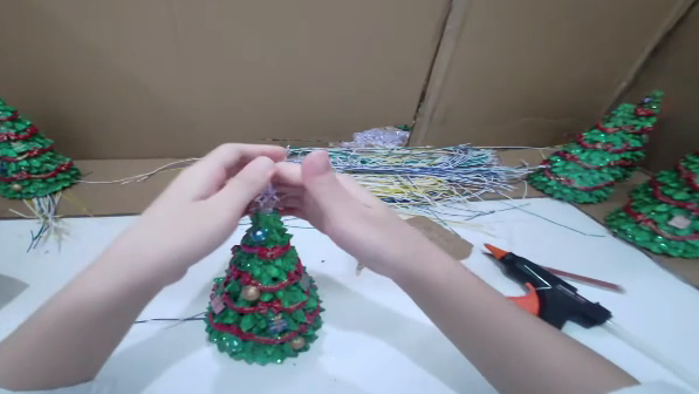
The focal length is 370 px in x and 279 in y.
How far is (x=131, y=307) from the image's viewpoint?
166 millimetres

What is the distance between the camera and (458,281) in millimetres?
212

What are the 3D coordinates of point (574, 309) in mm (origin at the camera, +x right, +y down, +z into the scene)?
(196, 132, 369)

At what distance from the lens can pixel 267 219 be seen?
0.747 feet

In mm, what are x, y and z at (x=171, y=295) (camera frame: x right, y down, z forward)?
(-167, 122, 328)

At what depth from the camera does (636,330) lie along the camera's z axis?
373 millimetres

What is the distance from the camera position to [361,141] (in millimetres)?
671

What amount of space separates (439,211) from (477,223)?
0.05 meters

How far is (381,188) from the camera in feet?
1.67

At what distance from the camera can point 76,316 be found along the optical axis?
0.15 meters

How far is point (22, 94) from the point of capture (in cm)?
47.4

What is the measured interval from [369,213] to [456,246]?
281mm

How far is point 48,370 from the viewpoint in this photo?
15.6 cm

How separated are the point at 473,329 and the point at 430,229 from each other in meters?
0.25

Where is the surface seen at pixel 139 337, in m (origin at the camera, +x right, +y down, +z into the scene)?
(-0.179, 0.159, 0.297)
